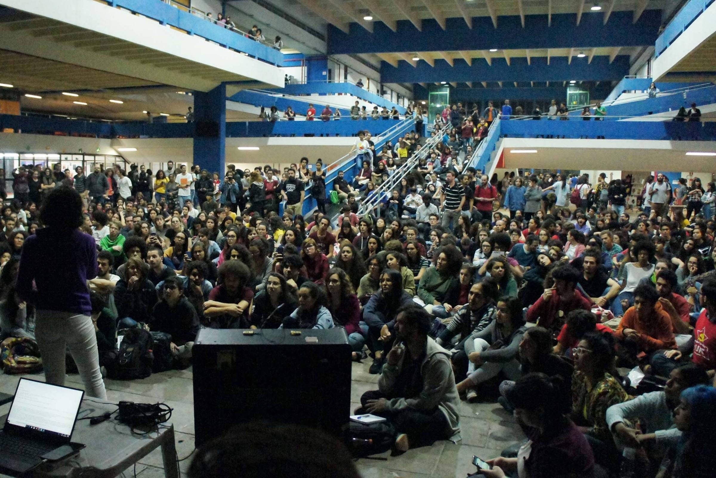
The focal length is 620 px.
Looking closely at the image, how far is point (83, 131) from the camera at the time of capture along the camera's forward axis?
21938 millimetres

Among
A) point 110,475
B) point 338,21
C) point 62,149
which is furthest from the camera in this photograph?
point 338,21

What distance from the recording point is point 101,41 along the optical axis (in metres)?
14.1

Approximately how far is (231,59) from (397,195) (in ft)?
25.4

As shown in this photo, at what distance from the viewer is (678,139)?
19.1 metres

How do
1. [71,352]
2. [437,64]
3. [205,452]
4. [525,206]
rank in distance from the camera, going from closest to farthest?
[205,452] → [71,352] → [525,206] → [437,64]

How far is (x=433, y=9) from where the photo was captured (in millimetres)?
23656

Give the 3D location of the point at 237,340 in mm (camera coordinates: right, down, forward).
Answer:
(-647, 544, 3316)

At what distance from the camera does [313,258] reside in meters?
7.66

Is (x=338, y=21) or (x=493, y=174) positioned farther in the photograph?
(x=338, y=21)

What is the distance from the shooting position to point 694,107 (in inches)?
739

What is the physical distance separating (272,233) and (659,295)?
6.51 metres

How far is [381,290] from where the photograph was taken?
619 cm

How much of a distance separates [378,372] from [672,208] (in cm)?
1138

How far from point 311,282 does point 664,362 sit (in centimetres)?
296

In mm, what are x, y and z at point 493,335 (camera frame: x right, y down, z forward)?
(1155, 823, 5230)

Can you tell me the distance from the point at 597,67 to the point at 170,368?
2916 cm

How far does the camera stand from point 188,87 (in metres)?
19.0

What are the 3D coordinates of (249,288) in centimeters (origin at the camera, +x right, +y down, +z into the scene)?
(-111, 51, 633)

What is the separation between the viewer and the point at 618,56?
29625 millimetres

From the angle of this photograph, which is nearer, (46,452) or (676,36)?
(46,452)

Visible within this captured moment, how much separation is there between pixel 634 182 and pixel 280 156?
611 inches

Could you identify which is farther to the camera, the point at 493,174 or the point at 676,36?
the point at 493,174
